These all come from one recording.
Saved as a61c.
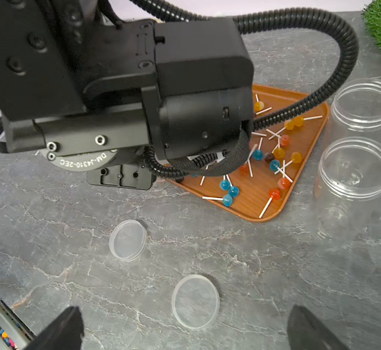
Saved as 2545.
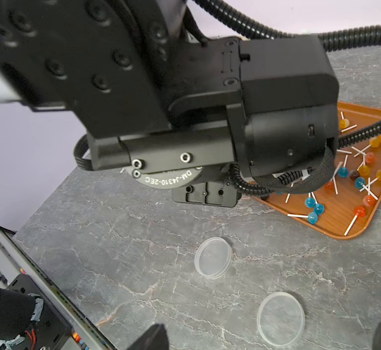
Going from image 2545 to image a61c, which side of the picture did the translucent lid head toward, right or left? left
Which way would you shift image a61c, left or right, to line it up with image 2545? right
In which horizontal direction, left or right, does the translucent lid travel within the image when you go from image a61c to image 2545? right
